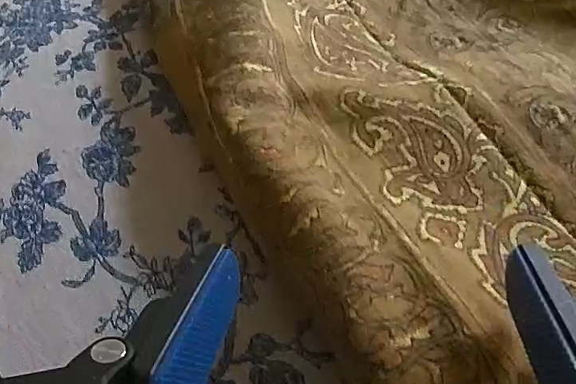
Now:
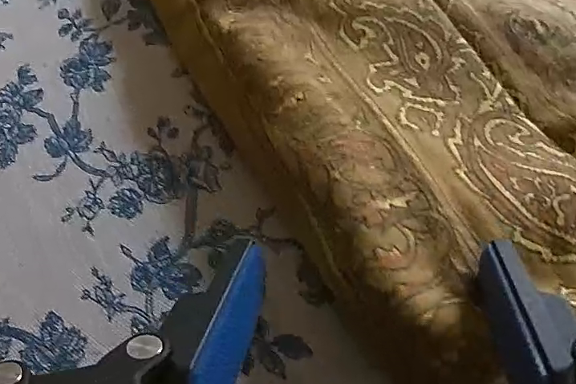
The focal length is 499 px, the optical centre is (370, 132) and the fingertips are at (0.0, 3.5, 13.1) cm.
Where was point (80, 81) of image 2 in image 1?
[104, 173]
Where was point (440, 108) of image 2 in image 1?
[461, 216]
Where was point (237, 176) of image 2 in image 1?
[273, 285]
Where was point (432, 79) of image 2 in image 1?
[453, 183]
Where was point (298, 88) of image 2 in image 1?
[312, 205]
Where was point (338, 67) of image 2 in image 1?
[352, 176]
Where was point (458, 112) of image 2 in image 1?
[481, 219]
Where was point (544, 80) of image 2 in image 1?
[569, 174]
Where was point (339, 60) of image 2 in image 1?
[353, 168]
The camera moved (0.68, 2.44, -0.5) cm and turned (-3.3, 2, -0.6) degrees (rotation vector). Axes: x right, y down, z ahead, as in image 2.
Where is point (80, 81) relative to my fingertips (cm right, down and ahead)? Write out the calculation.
Same point in image 1: (104, 173)
Lens distortion: too large to triangulate
Depth by eye ≈ 16.8 cm
Right of the camera ≈ -11.1 cm
Down from the camera ≈ -2.0 cm
From the fingertips = (right, down, depth) − fingertips = (-11.1, -2.0, 16.8) − (0.0, 3.5, 13.1) = (-11.1, -5.5, 3.7) cm
Between the fingers? no
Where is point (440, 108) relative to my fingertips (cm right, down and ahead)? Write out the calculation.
Same point in image 1: (461, 216)
Lens distortion: small
Without the rotation = (461, 216) rotated by (3.3, -2, 0.6) degrees = (442, 187)
Disparity in y = 187 − 108 = 79 px
Pixels from centre = 187 − 132 = 55 px
Depth = (focal length × move down − pixels from centre × move ahead) ÷ disparity = (499 × 2.44 − 55 × (-0.5)) ÷ 79 = (1217.56 − (-27.5)) ÷ 79 = 1245.06 ÷ 79 = 15.8 cm
Right of the camera = (x − centre x) × depth ÷ focal length = (440 − 370) × 15.8 ÷ 499 = 2.2 cm
Down from the camera = (y − centre y) × depth ÷ focal length = (108 − 132) × 15.8 ÷ 499 = -0.8 cm
From the fingertips = (right, down, depth) − fingertips = (2.2, -0.8, 15.8) − (0.0, 3.5, 13.1) = (2.2, -4.3, 2.7) cm
Between the fingers? no
